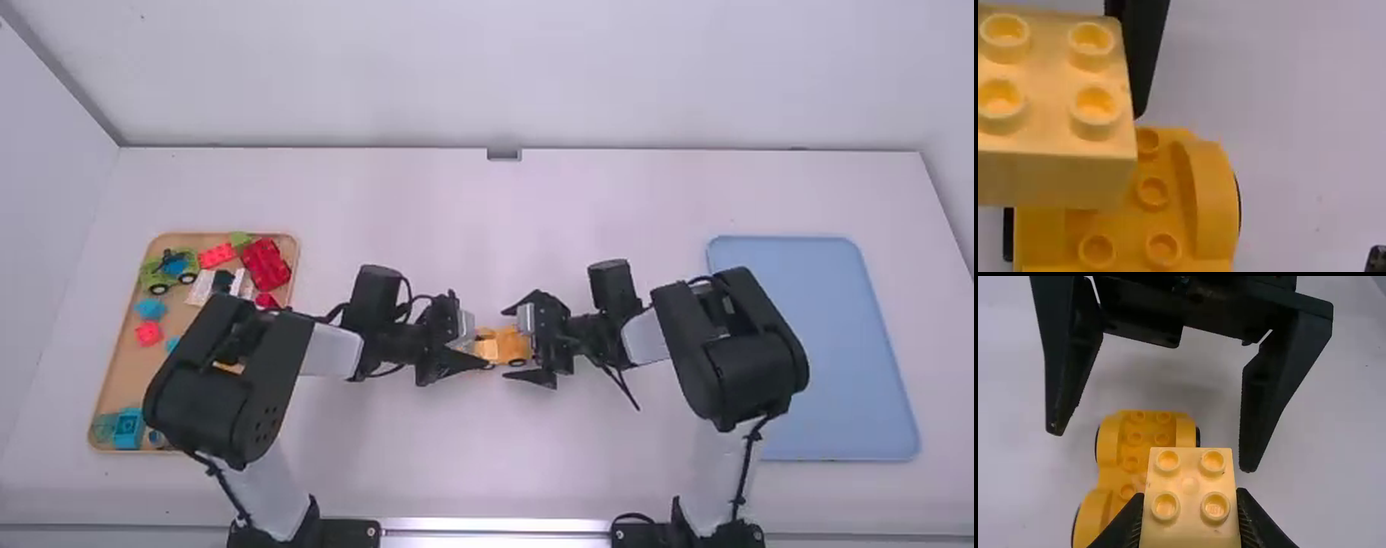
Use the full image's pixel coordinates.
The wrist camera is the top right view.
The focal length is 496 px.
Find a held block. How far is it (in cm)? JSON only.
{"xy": [1040, 110], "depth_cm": 8.7}
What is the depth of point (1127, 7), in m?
0.102
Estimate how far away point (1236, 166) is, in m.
0.167
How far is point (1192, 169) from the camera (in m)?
0.126
